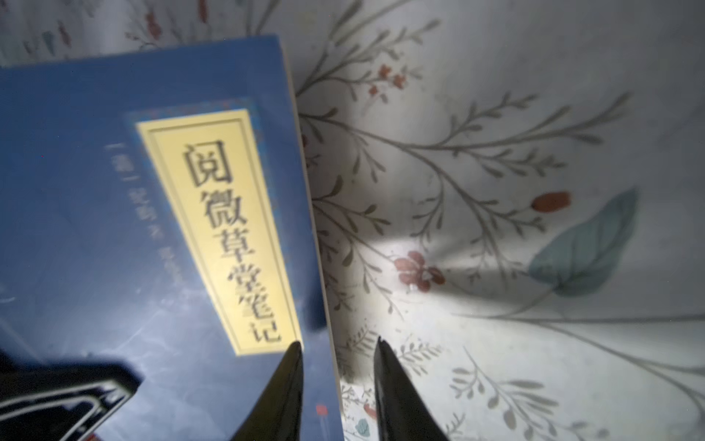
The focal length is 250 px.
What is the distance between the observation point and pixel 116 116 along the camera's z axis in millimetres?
69

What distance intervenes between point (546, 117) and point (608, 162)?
0.02 metres

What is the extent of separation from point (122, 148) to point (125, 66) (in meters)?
0.02

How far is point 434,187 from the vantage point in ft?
0.29

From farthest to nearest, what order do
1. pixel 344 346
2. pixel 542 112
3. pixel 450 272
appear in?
pixel 344 346 > pixel 450 272 > pixel 542 112

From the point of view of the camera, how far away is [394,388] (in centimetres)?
6.9

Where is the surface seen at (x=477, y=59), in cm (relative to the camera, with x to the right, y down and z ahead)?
(3.8, -4.1, 6.9)

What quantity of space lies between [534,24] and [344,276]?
0.11 meters

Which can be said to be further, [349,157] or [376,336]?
[376,336]

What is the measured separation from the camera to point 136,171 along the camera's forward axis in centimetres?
7.5

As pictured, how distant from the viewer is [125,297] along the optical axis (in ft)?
0.32

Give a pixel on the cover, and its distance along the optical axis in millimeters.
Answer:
(114, 229), 83 millimeters

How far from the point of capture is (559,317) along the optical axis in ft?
0.27

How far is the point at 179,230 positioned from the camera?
0.08 meters

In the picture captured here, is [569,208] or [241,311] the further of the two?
[241,311]

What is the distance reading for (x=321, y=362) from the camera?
0.11 m

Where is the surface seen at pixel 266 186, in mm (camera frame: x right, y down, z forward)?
(-24, -9, 78)
